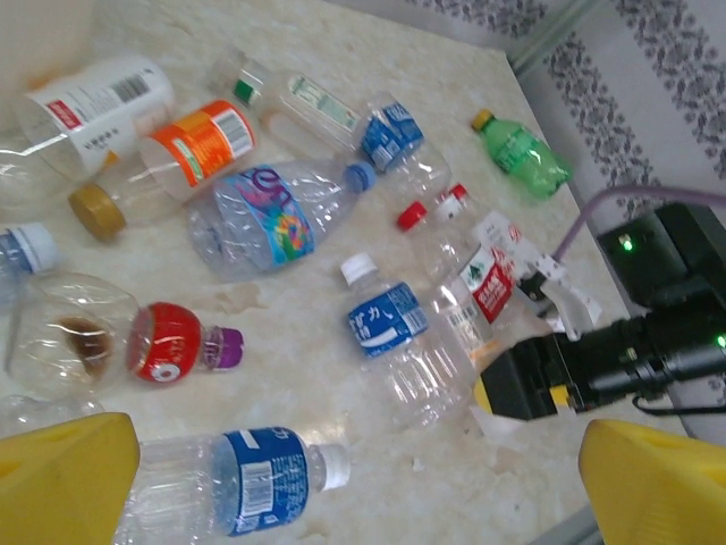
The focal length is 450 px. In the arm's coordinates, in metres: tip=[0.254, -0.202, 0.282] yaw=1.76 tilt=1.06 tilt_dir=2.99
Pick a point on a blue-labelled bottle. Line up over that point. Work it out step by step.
Blue-labelled bottle: pixel (255, 483)
Spot straight below the gripper: (155, 494)
Gap right in the image ≈ 0.046 m
Gap up in the image ≈ 0.005 m
Image right, in the arm's axes = (cos(yaw), sin(yaw)) = (cos(1.76), sin(1.76)) = (-0.188, 0.982)
Image up, in the arm's axes = (-sin(yaw), cos(yaw)) = (-0.982, -0.188)
Move = gap right · image right + gap up · image up = 0.046 · (-0.188, 0.982) + 0.005 · (-0.982, -0.188) = (-0.014, 0.044) m
New position = tip + move = (0.254, -0.202) + (-0.014, 0.044) = (0.240, -0.158) m
Length of the move = √((-0.014)² + 0.044²) = 0.046 m
Already lined up (within 0.02 m)? 0.046 ≥ 0.02, so no
